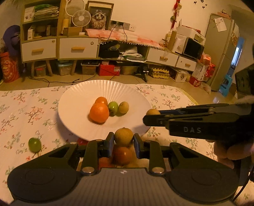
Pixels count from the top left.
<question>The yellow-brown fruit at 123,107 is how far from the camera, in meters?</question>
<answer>0.272 m</answer>
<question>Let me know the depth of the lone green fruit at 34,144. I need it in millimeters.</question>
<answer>160 mm</answer>
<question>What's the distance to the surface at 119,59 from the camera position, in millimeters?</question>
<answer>1106 mm</answer>
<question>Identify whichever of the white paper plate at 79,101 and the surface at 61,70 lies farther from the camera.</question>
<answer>the surface at 61,70</answer>
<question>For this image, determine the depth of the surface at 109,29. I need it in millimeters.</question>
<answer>1092 mm</answer>
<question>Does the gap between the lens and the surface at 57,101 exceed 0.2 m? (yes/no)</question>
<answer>yes</answer>
